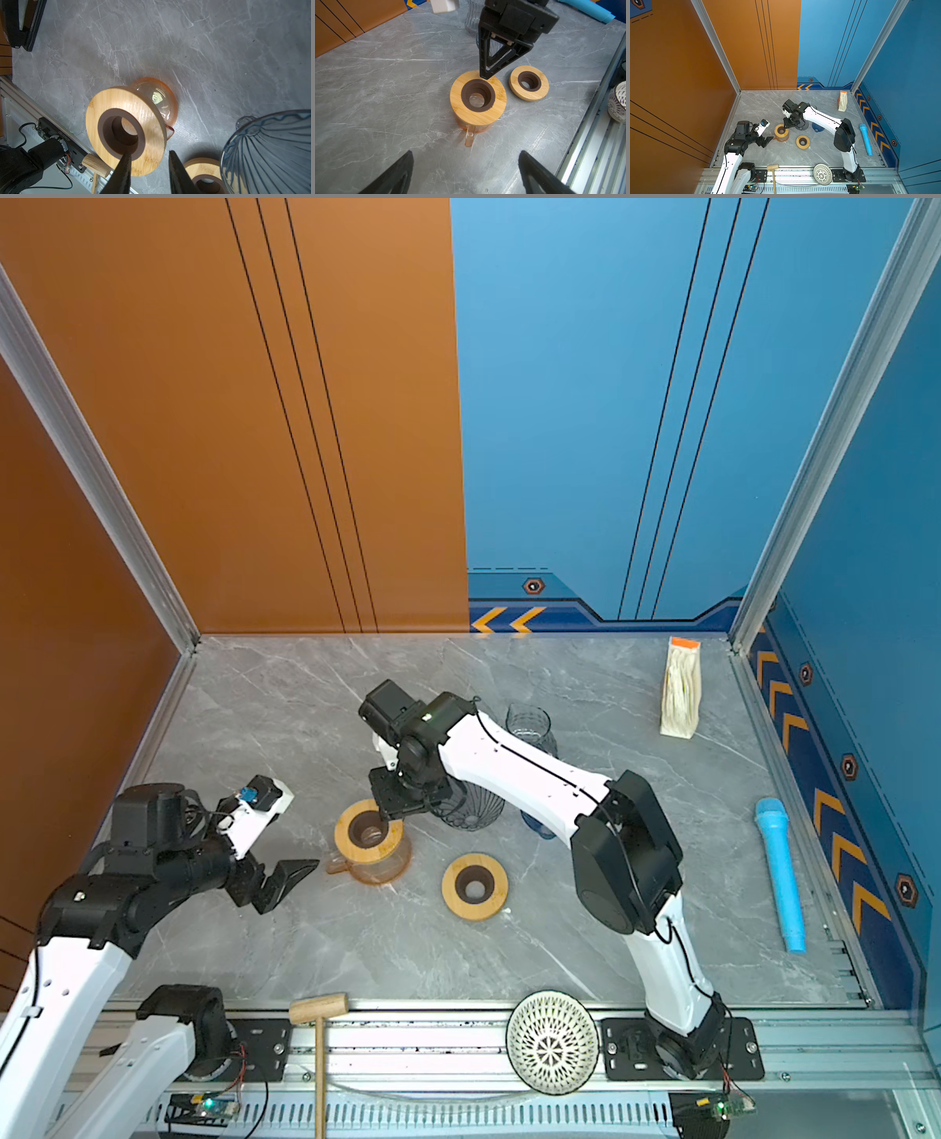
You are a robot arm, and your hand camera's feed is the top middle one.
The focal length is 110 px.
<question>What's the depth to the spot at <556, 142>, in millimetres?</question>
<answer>~253 millimetres.</answer>
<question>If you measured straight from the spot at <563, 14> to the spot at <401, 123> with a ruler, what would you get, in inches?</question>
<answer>~28 inches.</answer>
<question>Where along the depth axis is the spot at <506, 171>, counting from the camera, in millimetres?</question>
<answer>~230 millimetres.</answer>
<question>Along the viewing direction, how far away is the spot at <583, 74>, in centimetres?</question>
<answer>~33 centimetres.</answer>
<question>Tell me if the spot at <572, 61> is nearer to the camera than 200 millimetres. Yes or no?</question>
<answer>No.</answer>
